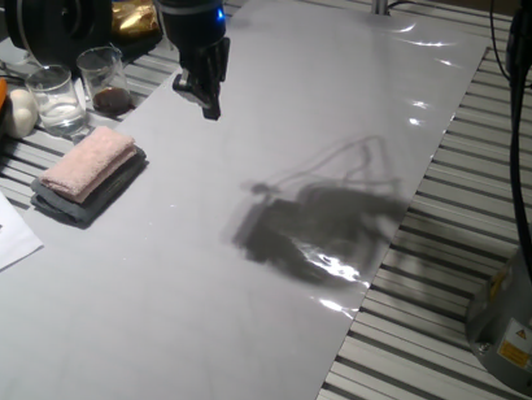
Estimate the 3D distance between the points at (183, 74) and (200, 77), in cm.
3.2
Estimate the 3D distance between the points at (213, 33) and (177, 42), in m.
0.046
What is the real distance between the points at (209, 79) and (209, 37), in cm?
6.7
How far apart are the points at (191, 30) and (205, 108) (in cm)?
12.9
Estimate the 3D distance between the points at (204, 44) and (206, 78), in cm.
5.8
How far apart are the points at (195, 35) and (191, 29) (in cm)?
0.9
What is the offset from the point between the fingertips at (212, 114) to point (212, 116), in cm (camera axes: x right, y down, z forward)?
0.2, 0.5, -1.6
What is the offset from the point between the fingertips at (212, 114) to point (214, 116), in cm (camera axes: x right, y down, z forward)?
0.6, 0.5, -1.6
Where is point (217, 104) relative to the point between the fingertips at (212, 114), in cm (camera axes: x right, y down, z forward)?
0.9, -1.2, -1.1
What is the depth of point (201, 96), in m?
0.778
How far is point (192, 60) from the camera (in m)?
0.739
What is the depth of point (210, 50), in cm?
77.5
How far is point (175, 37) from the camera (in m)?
0.723
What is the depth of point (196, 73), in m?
0.758
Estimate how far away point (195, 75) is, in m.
0.768
